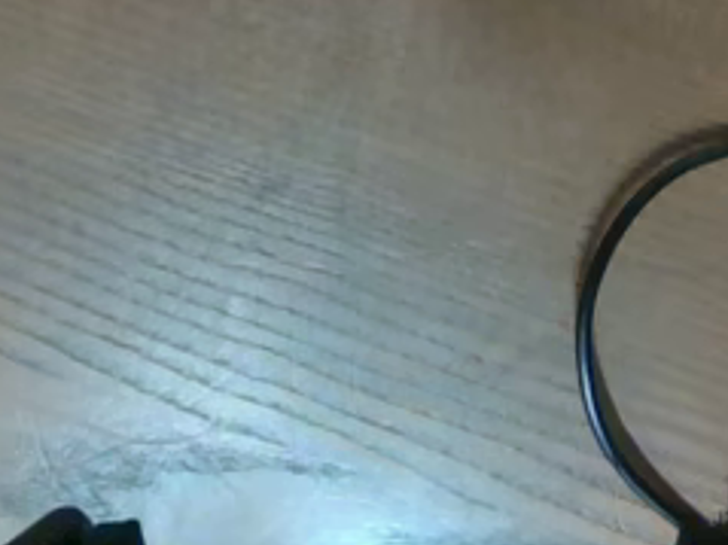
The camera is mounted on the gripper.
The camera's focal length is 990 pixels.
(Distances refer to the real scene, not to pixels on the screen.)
distance the spot at 528,187 and the spot at 138,31
Round it.
Answer: About 5 inches
distance the spot at 193,522 and the spot at 144,50
Round it.
Answer: About 5 inches
distance the spot at 385,13 and the spot at 150,287
Round it.
Answer: About 4 inches
The spot at 528,187 — depth? Round it.
Answer: About 11 inches
What's the distance to the spot at 385,13 from the camera position? Round it.
Answer: About 11 inches
Is the spot at 150,287 at less than 20 inches from the camera?
Answer: Yes
Where along the depth axis is the spot at 144,50, counting from the camera? Round it.
Answer: About 11 inches
Are the camera and the spot at 138,31 separated by more than 20 inches?
Answer: No
